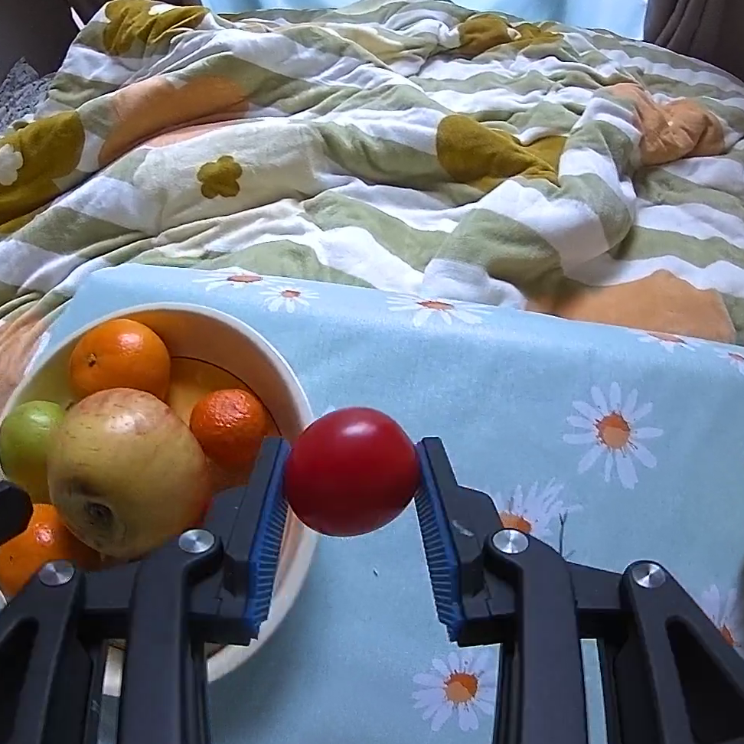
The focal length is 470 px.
Does sliding the bowl at pixel (298, 402) across to the red tomato at pixel (353, 482) bring it closer to the camera or take it farther from the camera?
a) farther
b) closer
=> b
Is the red tomato at pixel (353, 482) skinnier than 0.013 m?
a) No
b) Yes
=> a
